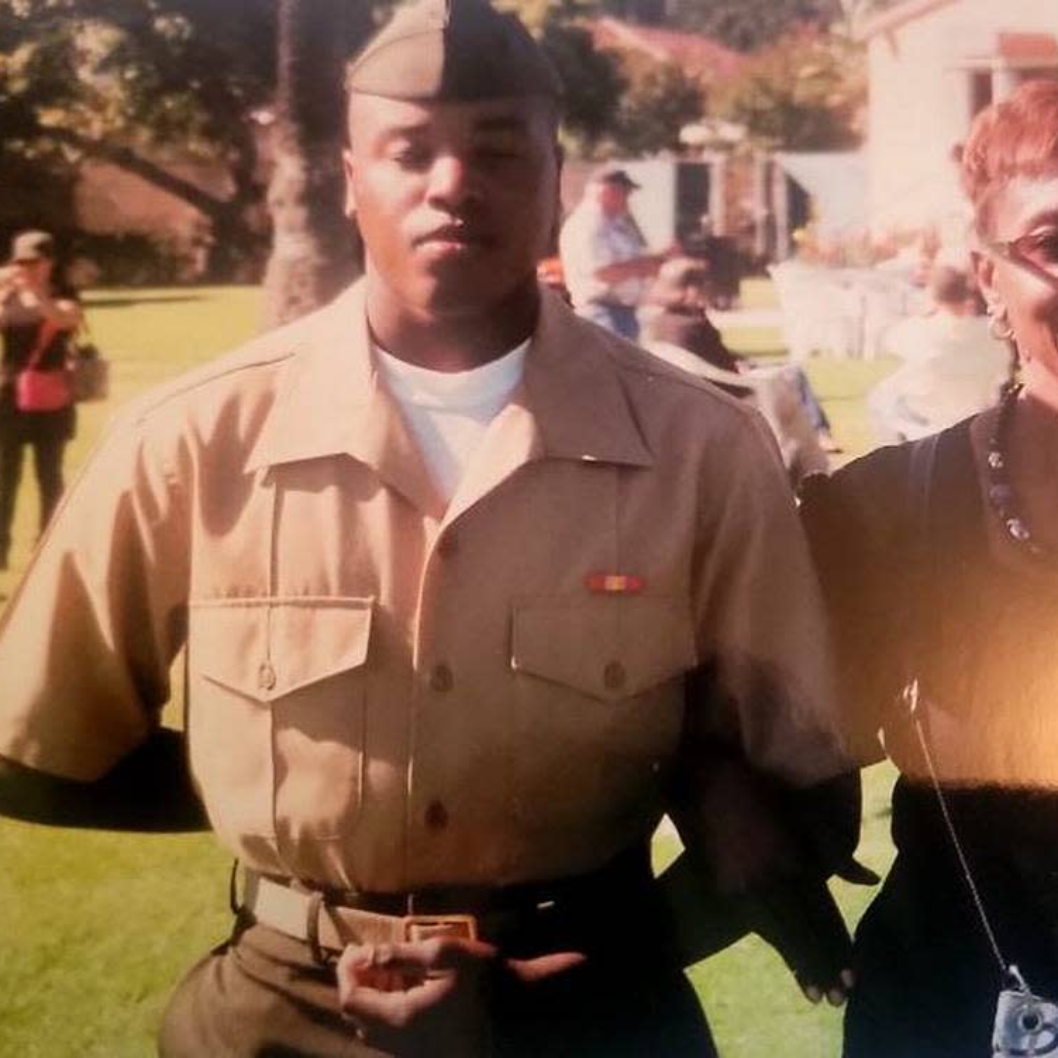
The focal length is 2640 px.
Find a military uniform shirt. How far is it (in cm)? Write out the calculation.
Pixel: (421, 607)
Edges: (4, 620), (813, 600)
Size in pixels = sqrt((813 - 4)^2 + (620 - 600)^2) = 809 px
True size: about 56.6 cm
Distance from the camera = focal length * true size / size in pixels = 2640 * 56.6 / 809 = 184.7 cm
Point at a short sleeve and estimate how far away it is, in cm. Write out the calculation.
Pixel: (762, 619)
Edges: (740, 420), (791, 782)
Size in pixels = sqrt((791 - 740)^2 + (782 - 420)^2) = 366 px
True size: about 26.3 cm
Distance from the camera = focal length * true size / size in pixels = 2640 * 26.3 / 366 = 189.7 cm
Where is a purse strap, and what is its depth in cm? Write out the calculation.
Pixel: (916, 703)
Edges: (912, 444), (1012, 988)
Size in pixels = sqrt((1012 - 912)^2 + (988 - 444)^2) = 553 px
True size: about 40.9 cm
Distance from the camera = focal length * true size / size in pixels = 2640 * 40.9 / 553 = 195.3 cm
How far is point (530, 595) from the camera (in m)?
1.837
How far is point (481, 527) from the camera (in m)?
1.831
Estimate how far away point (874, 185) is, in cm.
207.3
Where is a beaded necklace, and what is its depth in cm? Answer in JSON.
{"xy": [1012, 502], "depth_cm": 191.1}
